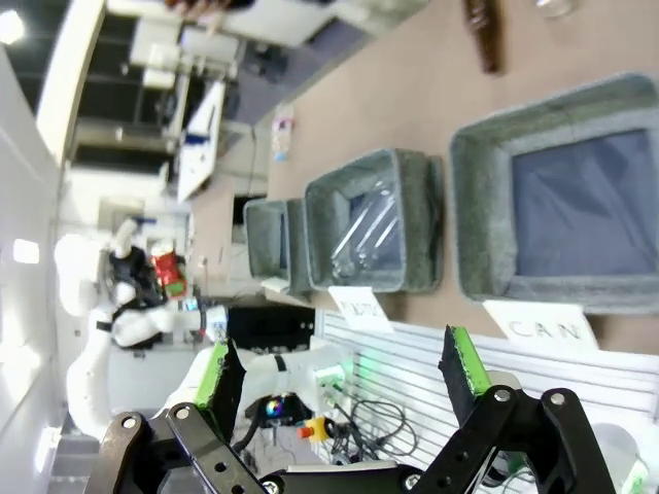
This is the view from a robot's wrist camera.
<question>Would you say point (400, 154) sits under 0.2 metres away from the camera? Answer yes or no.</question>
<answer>No</answer>
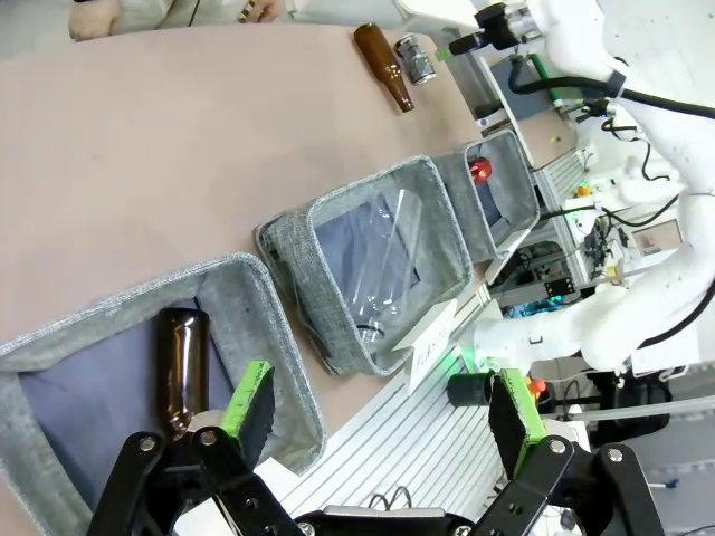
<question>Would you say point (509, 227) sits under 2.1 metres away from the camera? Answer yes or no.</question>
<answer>Yes</answer>
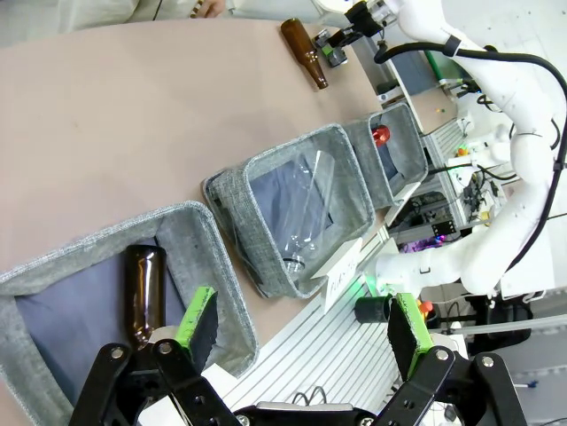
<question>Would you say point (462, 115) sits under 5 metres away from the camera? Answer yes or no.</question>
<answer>Yes</answer>
